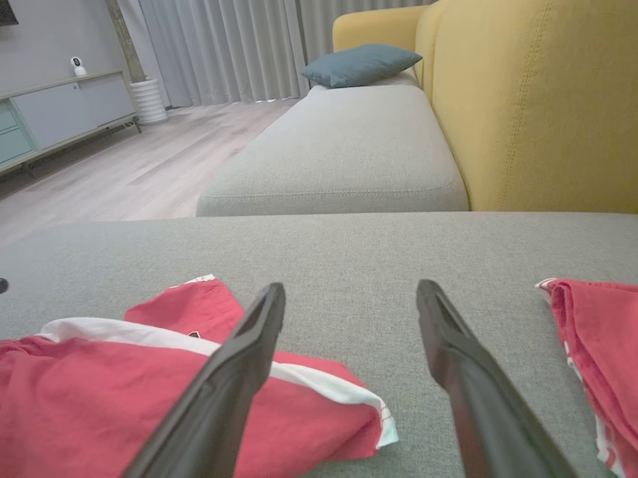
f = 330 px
| depth excess of the surface at column 216, row 38 over the surface at column 291, row 390 | 133.3 inches |
| estimated depth of the garment at column 86, row 391 | 7.6 inches |
| distance camera to the surface at column 435, row 180 | 24.1 inches |
